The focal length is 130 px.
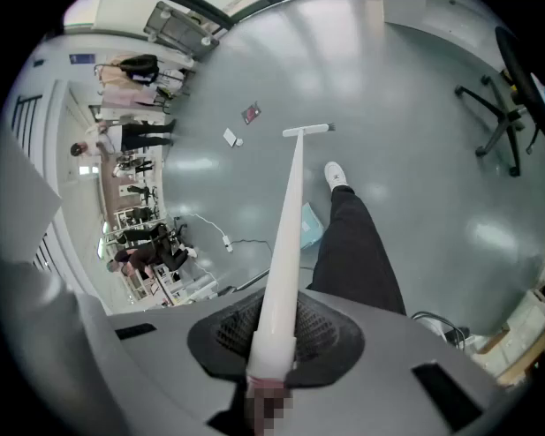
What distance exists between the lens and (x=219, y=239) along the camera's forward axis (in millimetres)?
1642

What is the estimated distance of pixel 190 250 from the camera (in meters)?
2.242

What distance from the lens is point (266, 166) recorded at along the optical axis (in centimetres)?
103.4

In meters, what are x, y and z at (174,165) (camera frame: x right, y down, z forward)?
(-1.863, -0.997, 2.132)

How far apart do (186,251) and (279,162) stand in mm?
2319

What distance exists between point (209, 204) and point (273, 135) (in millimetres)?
1139

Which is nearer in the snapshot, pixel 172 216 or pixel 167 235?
pixel 167 235

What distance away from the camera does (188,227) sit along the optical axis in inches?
85.83

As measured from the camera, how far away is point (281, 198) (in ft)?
3.349

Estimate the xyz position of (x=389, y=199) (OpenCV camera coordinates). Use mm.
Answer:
(686, -114, 621)

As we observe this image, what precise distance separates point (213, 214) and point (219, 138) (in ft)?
2.926

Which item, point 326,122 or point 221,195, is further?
point 221,195

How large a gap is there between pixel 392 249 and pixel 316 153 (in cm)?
80.1

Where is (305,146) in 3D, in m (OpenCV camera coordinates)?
(0.219, -0.491, 0.829)

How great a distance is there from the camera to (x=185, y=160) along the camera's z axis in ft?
5.934

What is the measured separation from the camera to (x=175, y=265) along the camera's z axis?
194.4 centimetres

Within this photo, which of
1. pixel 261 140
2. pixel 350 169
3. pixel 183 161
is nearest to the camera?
pixel 350 169

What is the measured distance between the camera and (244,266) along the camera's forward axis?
1.471 m

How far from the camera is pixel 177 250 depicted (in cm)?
227.6

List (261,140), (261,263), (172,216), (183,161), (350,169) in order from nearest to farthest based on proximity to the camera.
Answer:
(350,169)
(261,140)
(261,263)
(183,161)
(172,216)

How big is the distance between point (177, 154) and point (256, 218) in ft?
6.903

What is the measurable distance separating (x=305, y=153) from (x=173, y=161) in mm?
2577

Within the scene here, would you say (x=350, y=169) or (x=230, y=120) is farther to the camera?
(x=230, y=120)
